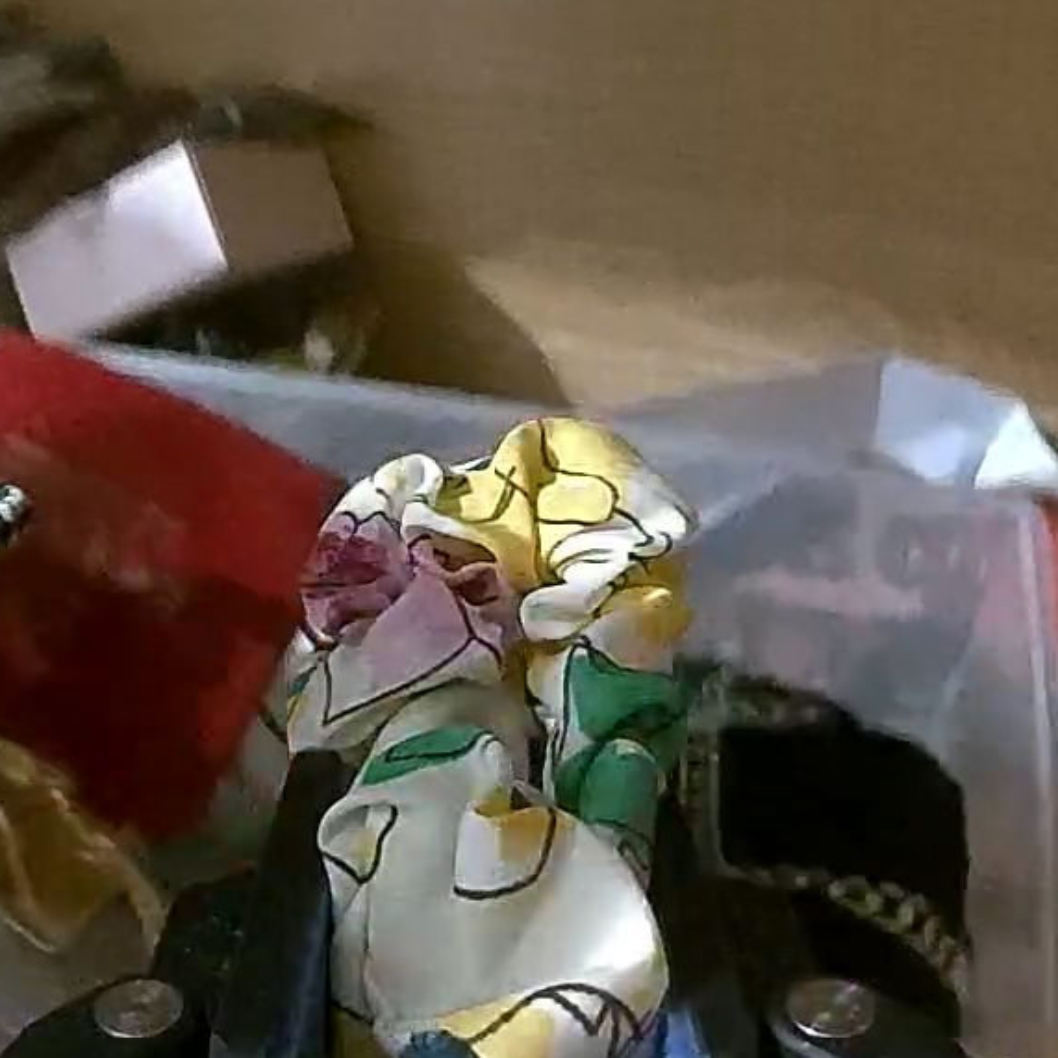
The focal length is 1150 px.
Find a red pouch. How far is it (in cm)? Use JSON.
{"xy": [128, 638], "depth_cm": 18.0}
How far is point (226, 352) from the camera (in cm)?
30.5
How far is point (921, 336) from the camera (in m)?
0.29
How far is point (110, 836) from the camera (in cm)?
16.8
